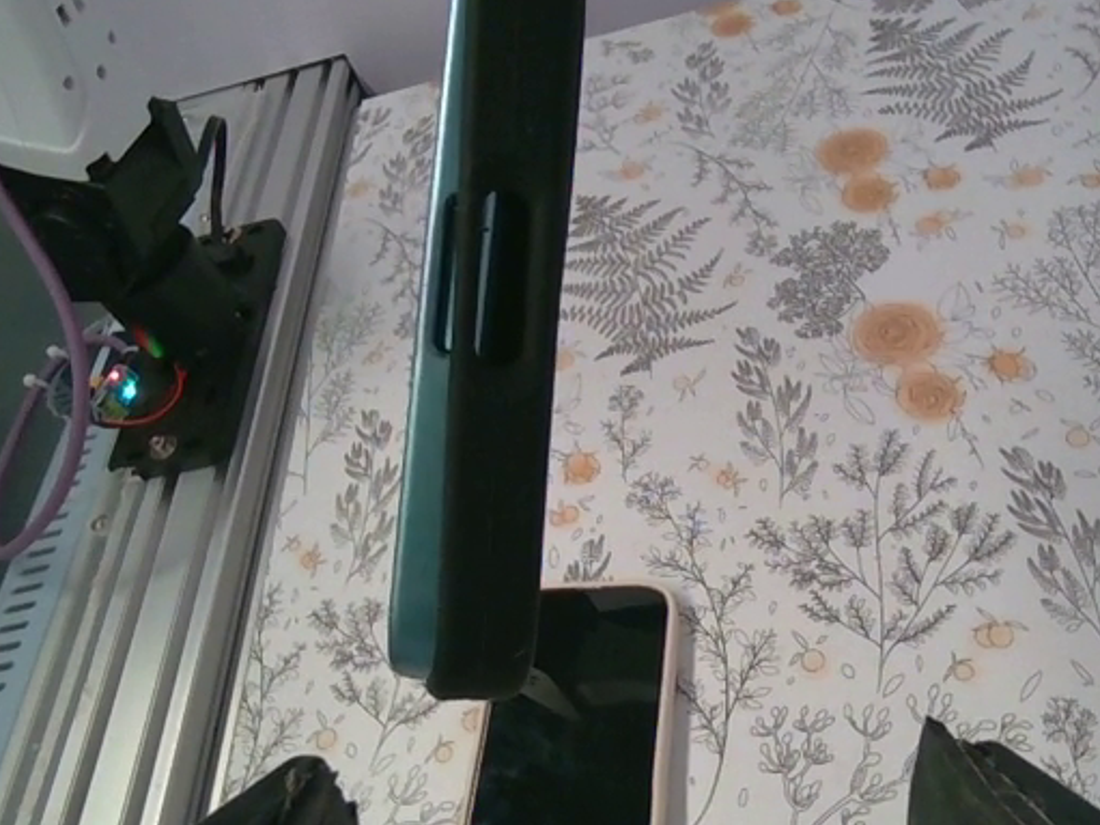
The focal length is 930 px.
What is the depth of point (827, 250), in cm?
48.7
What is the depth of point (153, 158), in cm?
45.2
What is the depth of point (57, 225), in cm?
43.6
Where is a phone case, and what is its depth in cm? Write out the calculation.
Position in the image: (483, 371)
Edge pixels: (418, 317), (555, 330)
Span in the image = sqrt((555 - 418)**2 + (330 - 317)**2) = 138 px
Actual span ~ 1.5 cm
Depth = focal length * actual span / span in the image = 930 * 1.5 / 138 = 10.1 cm
